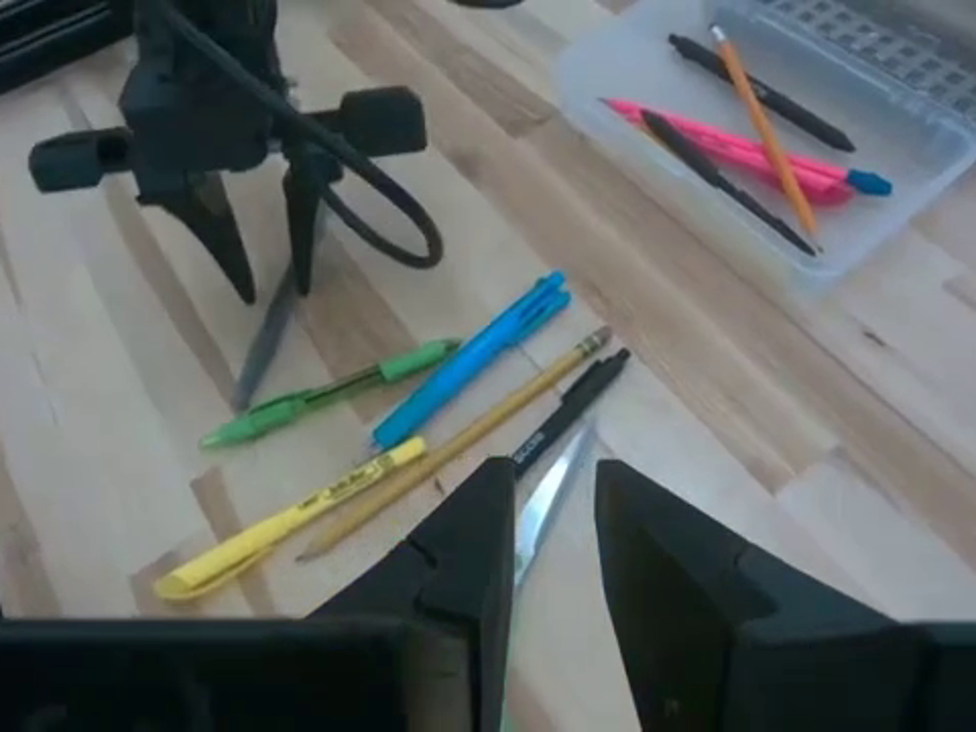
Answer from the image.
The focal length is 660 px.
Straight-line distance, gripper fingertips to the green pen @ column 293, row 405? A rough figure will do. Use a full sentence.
The distance separating the green pen @ column 293, row 405 from the fingertips is 25 centimeters.
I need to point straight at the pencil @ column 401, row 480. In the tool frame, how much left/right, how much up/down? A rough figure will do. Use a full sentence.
In the end effector's frame, pointing the fingers straight at the pencil @ column 401, row 480 calls for a shift of 5 centimeters to the left and 11 centimeters down.
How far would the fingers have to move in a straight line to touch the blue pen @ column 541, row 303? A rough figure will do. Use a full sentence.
The Euclidean distance from the gripper fingertips to the blue pen @ column 541, row 303 is 25 centimeters.
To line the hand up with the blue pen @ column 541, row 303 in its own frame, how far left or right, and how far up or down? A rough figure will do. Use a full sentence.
The sideways and vertical offset from the gripper's axis to the blue pen @ column 541, row 303 is 2 centimeters to the right and 4 centimeters down.
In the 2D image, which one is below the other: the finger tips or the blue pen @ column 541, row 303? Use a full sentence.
In the 2D image, the finger tips are below the blue pen @ column 541, row 303.
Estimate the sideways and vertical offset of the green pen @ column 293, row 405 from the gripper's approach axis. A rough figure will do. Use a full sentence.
The alignment correction needed for the green pen @ column 293, row 405 in gripper coordinates is 11 centimeters to the left and 8 centimeters down.
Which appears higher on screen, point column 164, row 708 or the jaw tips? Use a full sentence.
In the picture, the jaw tips appear higher than point column 164, row 708.
